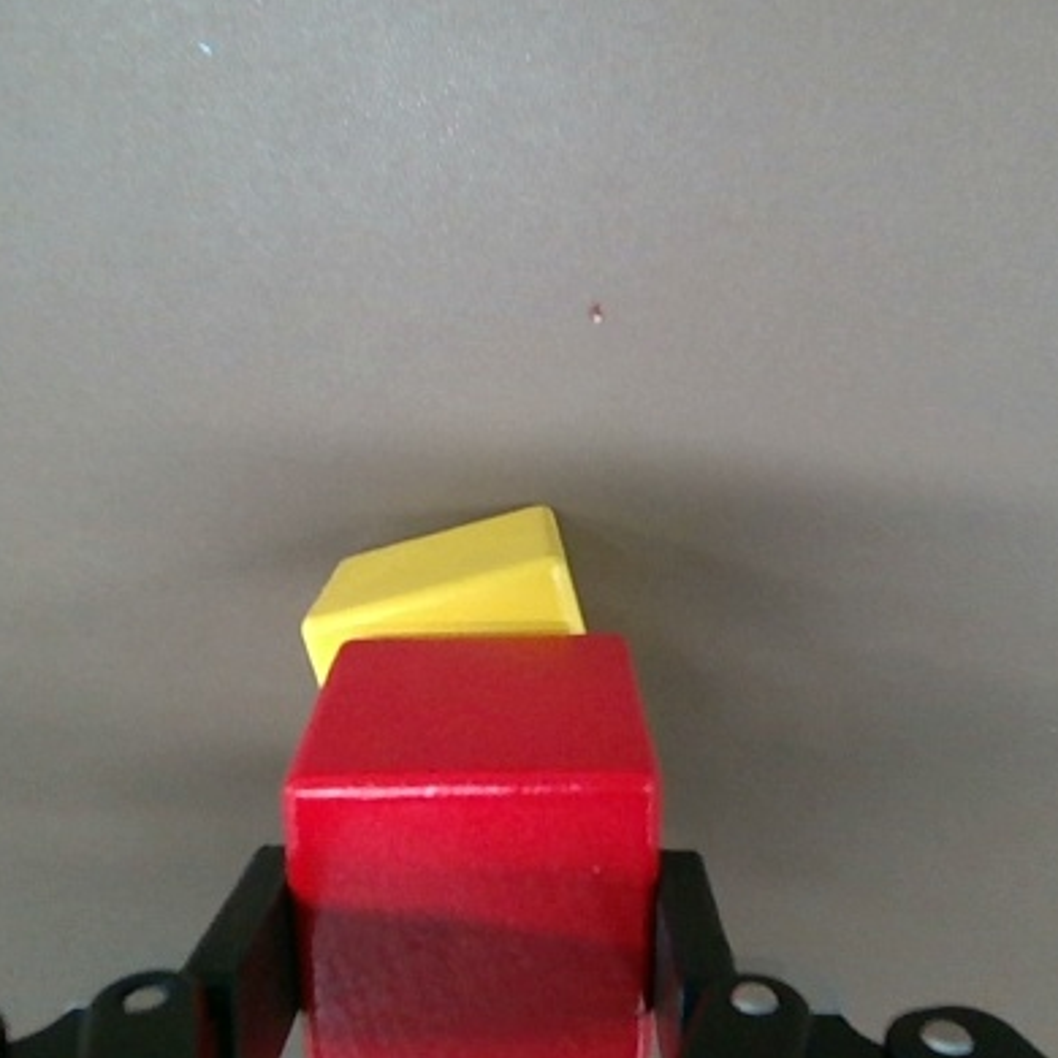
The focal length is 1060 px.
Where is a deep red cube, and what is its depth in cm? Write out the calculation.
Pixel: (473, 847)
Endpoints: (285, 863), (656, 851)
Size in the image = √((656 − 285)² + (863 − 851)²) = 371 px
Real size ≈ 5.1 cm
Depth = focal length × real size / size in the image = 1060 × 5.1 / 371 = 14.6 cm
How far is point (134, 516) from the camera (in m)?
0.231
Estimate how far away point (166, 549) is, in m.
0.233
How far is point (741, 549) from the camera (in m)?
0.238
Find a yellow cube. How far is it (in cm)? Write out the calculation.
Pixel: (451, 590)
Endpoints: (303, 617), (567, 567)
Size in the image = √((567 − 303)² + (617 − 567)²) = 269 px
Real size ≈ 5.0 cm
Depth = focal length × real size / size in the image = 1060 × 5.0 / 269 = 19.7 cm
